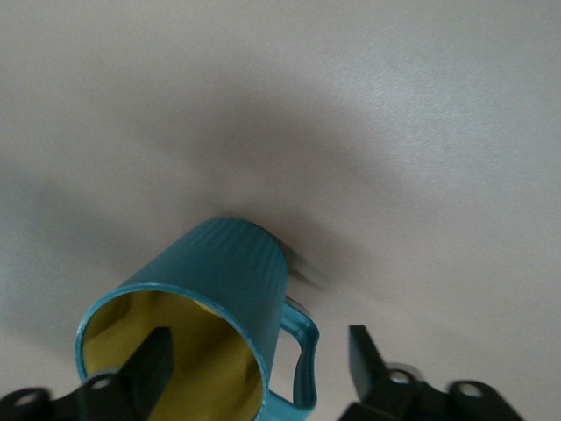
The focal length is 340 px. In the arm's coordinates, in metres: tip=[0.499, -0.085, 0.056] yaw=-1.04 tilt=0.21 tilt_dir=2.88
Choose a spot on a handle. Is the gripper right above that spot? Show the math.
Handle: pixel (296, 324)
Where the gripper would land: (278, 280)
Error right in the image: about 0.013 m
Error up in the image: about -0.021 m
Image right, in the arm's axes = (cos(yaw), sin(yaw)) = (cos(-1.04), sin(-1.04)) = (0.506, -0.862)
Image up, in the arm's axes = (-sin(yaw), cos(yaw)) = (0.862, 0.506)
Move = error right * image right + error up * image up = 0.013 * (0.506, -0.862) + (-0.021) * (0.862, 0.506) = (-0.012, -0.022) m
Goal = tip + move = (0.499, -0.085) + (-0.012, -0.022) = (0.487, -0.107) m
Length of the move = sqrt((-0.012)^2 + (-0.022)^2) = 0.025 m
Lined up (within 0.02 m)? 0.025 >= 0.02, so no
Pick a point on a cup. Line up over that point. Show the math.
Cup: pixel (215, 287)
Where the gripper would land: (278, 280)
Error right in the image: about -0.011 m
Error up in the image: about 0.038 m (measured parallel to the ground, though from here the point appears below the landing spot)
Image right, in the arm's axes = (cos(yaw), sin(yaw)) = (cos(-1.04), sin(-1.04)) = (0.506, -0.862)
Image up, in the arm's axes = (-sin(yaw), cos(yaw)) = (0.862, 0.506)
Move = error right * image right + error up * image up = -0.011 * (0.506, -0.862) + 0.038 * (0.862, 0.506) = (0.027, 0.029) m
Goal = tip + move = (0.499, -0.085) + (0.027, 0.029) = (0.526, -0.056) m
Length of the move = sqrt(0.027^2 + 0.029^2) = 0.040 m
Lined up to begin with (within 0.02 m)? 0.040 >= 0.02, so no
